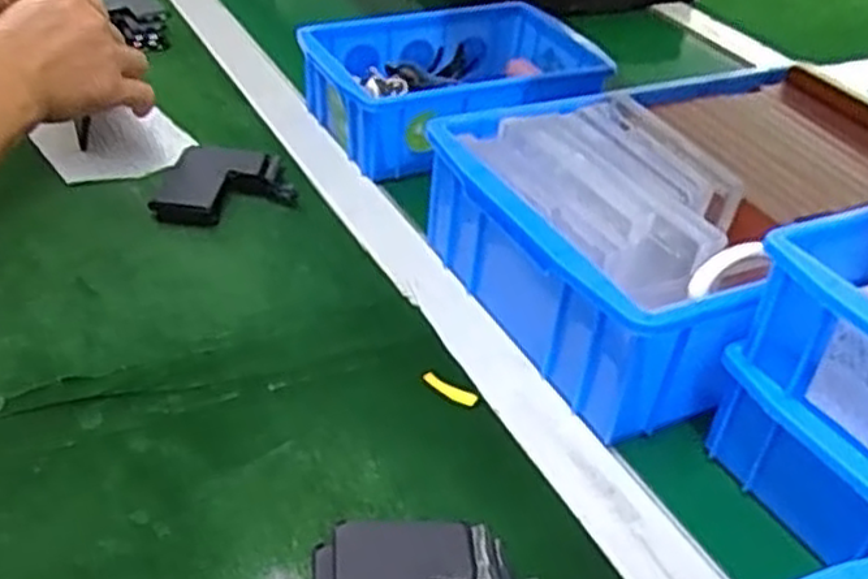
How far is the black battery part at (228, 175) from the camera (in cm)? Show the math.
Endpoints: (154, 187), (297, 194)
Real size ≈ 9.2 cm
Size in pixels = √((297 - 154)² + (194 - 187)²) = 143 px
Focal length ≈ 900 px
Distance = focal length · real size / size in pixels = 900 · 9.2 / 143 = 57.9 cm
